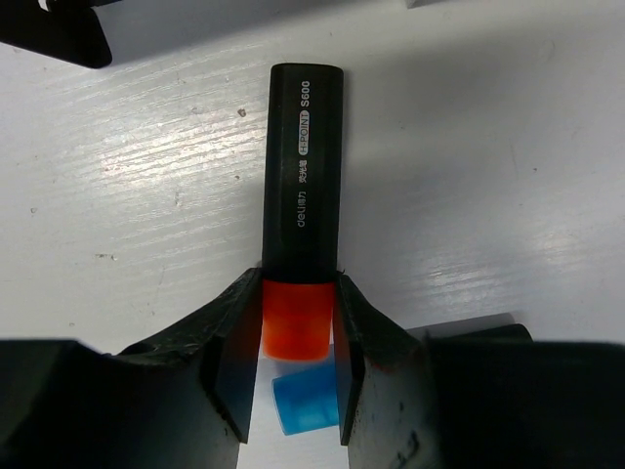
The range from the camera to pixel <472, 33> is 130 millimetres.
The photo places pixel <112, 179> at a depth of 141 millimetres.
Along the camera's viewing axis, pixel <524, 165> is 141 millimetres out.
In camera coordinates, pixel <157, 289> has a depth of 152 millimetres.
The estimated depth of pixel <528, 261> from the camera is 151 millimetres.
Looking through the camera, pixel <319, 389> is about 149 millimetres away.
